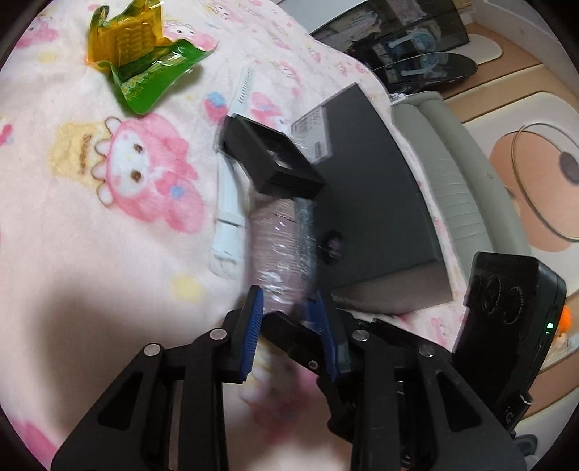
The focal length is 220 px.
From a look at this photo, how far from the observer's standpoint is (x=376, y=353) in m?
0.07

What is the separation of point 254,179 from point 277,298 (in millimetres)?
78

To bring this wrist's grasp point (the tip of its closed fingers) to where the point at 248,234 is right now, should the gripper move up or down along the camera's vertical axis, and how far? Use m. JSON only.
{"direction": "up", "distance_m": 0.036}

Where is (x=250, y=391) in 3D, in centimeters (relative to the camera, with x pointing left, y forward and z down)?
(2.0, 9.9, 8.4)

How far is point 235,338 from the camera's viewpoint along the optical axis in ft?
0.25

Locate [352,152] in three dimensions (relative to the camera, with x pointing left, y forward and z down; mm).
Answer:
(-58, 185, -75)

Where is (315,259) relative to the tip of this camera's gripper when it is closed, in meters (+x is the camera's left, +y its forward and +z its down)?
(-0.021, 0.041, -0.016)

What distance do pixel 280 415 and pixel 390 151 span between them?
205mm

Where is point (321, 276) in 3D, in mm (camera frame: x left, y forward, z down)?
(-25, 163, 31)

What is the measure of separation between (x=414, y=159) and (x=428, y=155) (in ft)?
1.10

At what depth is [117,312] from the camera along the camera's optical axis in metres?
0.07

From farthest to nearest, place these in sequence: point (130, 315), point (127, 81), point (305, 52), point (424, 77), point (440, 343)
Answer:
point (424, 77) > point (305, 52) > point (440, 343) > point (127, 81) > point (130, 315)

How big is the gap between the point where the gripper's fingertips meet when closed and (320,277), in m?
0.04

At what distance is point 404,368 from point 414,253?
0.262 ft

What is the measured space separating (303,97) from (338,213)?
0.815 feet

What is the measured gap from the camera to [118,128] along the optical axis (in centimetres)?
8.5

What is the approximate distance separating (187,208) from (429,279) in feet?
0.56

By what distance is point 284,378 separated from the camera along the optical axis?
0.390ft

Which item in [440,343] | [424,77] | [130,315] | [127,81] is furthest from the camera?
[424,77]

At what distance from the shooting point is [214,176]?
0.13 meters

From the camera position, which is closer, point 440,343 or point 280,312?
point 280,312

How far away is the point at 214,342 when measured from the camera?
2.79 inches

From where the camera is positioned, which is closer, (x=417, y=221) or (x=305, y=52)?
(x=417, y=221)

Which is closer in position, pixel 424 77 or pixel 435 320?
pixel 435 320

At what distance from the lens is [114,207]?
7.8 cm

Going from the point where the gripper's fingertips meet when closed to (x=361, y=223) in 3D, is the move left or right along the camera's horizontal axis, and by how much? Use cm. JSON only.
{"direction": "right", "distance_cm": 5.4}

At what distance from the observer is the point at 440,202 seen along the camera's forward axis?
825 millimetres
